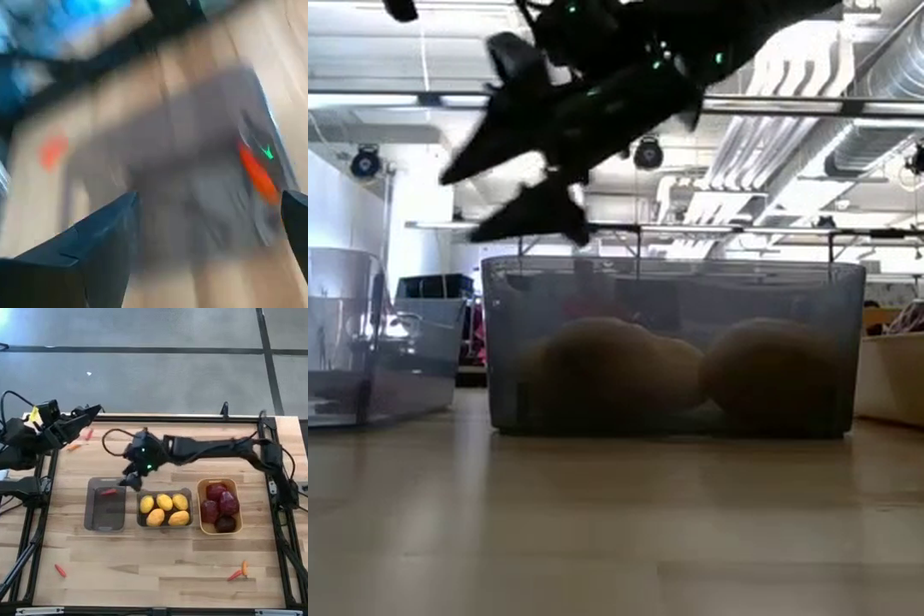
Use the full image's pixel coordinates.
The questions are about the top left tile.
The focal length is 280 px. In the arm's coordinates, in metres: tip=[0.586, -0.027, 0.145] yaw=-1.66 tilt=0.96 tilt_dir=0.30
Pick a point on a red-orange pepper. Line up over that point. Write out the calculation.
Red-orange pepper: pixel (255, 174)
Spot straight below the gripper: (288, 253)
Gap right in the picture ≈ -0.017 m
Gap up in the picture ≈ 0.070 m
Picture right, in the arm's axes = (cos(yaw), sin(yaw)) = (cos(-1.66), sin(-1.66)) = (-0.089, -0.996)
Picture up, in the arm's axes = (-sin(yaw), cos(yaw)) = (0.996, -0.089)
Move = gap right * picture right + gap up * picture up = -0.017 * (-0.089, -0.996) + 0.070 * (0.996, -0.089) = (0.071, 0.011) m
Goal = tip + move = (0.586, -0.027) + (0.071, 0.011) = (0.657, -0.016) m
Length of the move = sqrt(0.071^2 + 0.011^2) = 0.072 m
Lined up before the move (within 0.02 m)? 0.072 >= 0.02, so no
